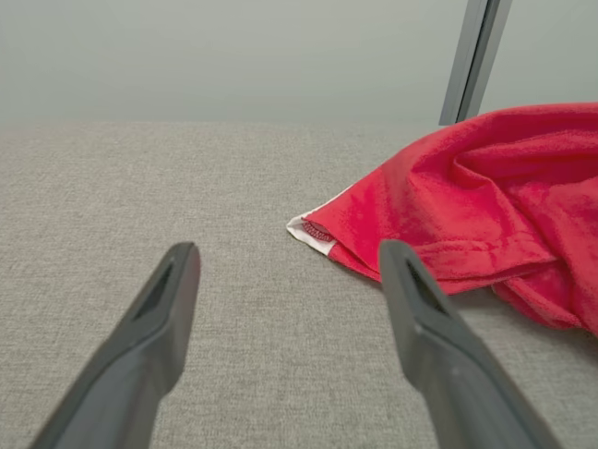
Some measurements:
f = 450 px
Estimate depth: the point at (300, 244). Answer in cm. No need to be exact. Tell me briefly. Somewhere near 26 centimetres.
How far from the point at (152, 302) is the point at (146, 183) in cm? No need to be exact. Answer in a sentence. My estimate is 25 centimetres.
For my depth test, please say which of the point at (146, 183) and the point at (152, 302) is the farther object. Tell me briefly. The point at (146, 183).
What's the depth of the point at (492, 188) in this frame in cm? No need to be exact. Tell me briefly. 23 centimetres, roughly.
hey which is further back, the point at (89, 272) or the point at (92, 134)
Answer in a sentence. The point at (92, 134) lies farther out.
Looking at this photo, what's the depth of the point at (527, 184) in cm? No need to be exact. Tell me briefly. Around 23 centimetres.
